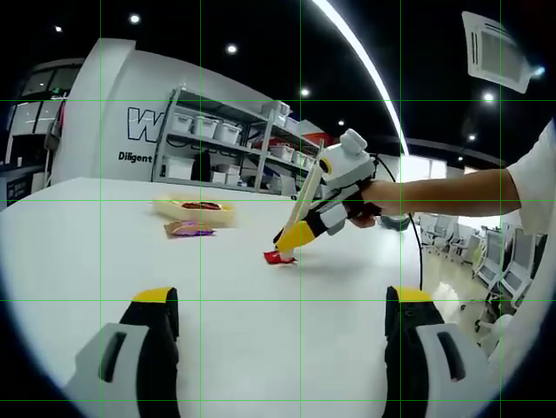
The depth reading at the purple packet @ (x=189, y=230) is 273 mm.
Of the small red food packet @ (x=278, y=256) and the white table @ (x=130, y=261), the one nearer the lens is the white table.
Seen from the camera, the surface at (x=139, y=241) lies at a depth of 203 mm.
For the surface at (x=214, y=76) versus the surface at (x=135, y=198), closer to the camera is the surface at (x=135, y=198).
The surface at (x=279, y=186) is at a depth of 2900 mm.
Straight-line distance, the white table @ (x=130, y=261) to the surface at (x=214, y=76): 3323 mm.
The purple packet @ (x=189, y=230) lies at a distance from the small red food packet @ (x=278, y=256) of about 151 mm.
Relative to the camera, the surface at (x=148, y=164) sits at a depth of 2029 mm.
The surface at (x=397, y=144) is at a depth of 4493 mm.
